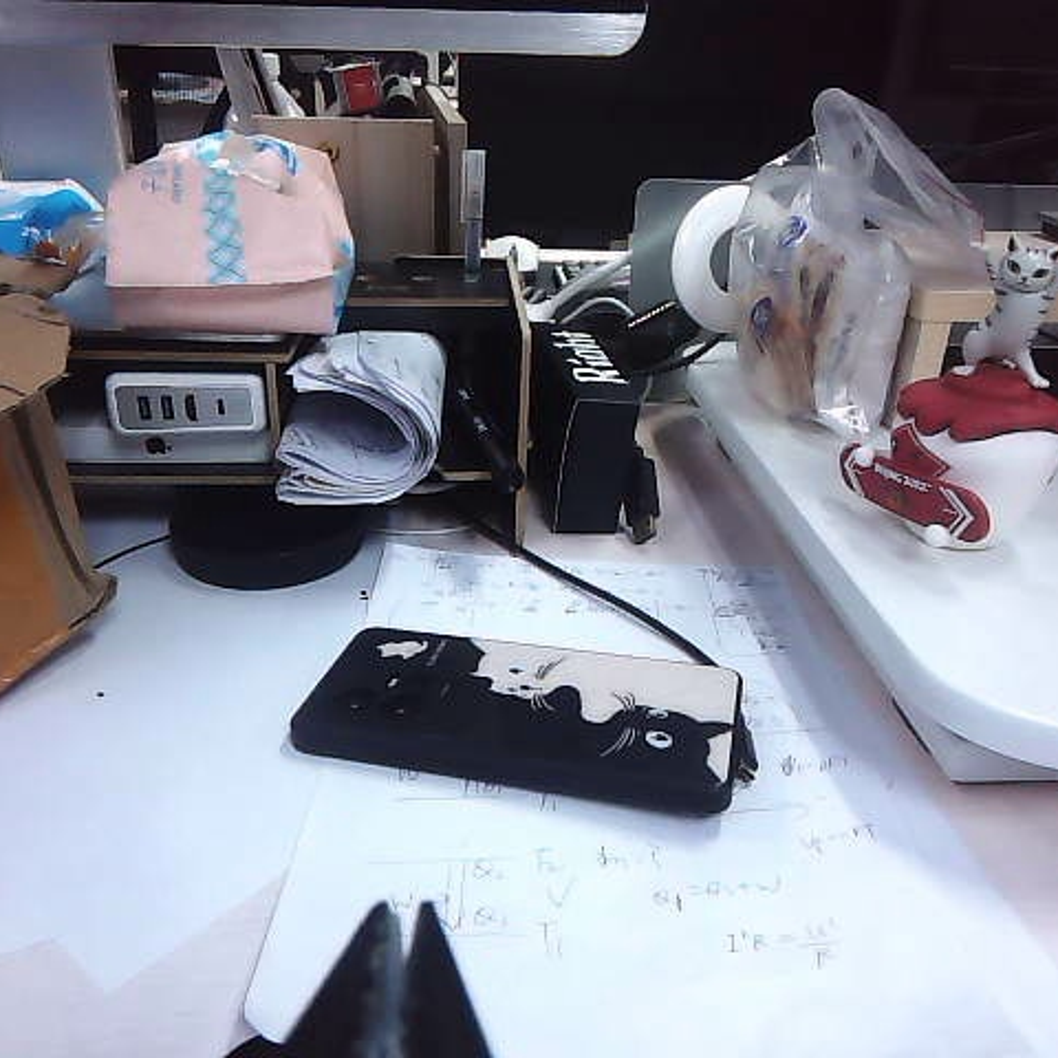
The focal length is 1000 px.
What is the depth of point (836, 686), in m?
0.435
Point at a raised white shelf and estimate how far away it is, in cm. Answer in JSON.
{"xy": [1021, 640], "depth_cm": 36.7}
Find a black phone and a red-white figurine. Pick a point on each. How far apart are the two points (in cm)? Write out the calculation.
Black phone: pixel (525, 715), depth ~ 38.6 cm
Red-white figurine: pixel (955, 452), depth ~ 38.6 cm
Offset in the image plane ~ 19.3 cm
Depth offset = 38.6 - 38.6 = 0.0 cm
Distance = sqrt(offset in the image plane**2 + depth offset**2) = sqrt(19.3**2 + 0.0**2) = 19.3 cm
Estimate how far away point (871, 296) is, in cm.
50.0
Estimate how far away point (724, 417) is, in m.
0.573
